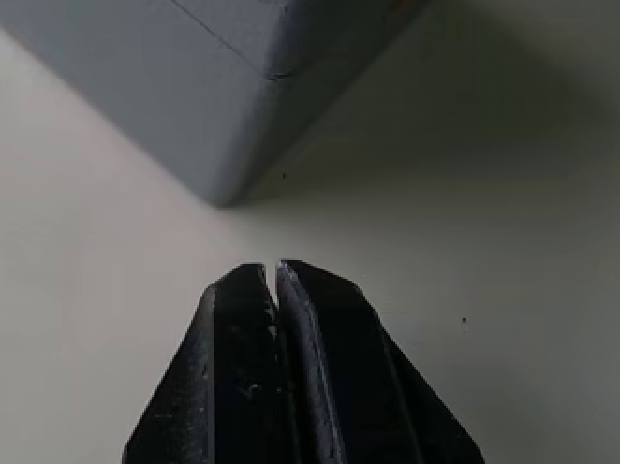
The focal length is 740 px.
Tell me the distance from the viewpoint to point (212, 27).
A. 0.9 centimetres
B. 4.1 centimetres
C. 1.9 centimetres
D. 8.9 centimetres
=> D
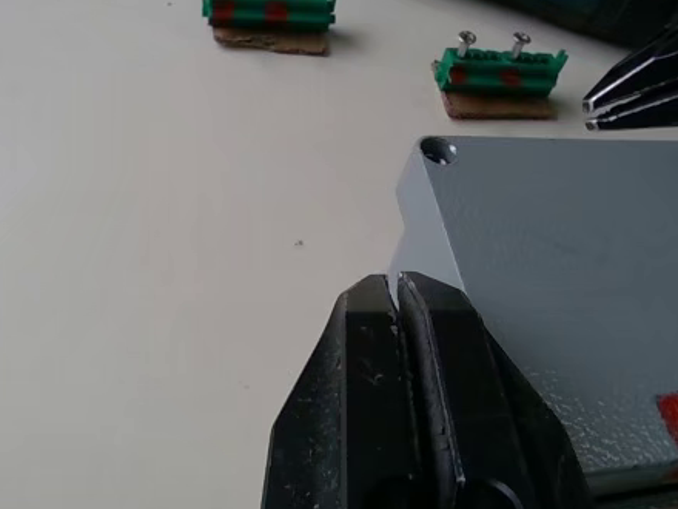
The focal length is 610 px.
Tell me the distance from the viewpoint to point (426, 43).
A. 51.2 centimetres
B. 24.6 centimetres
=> B
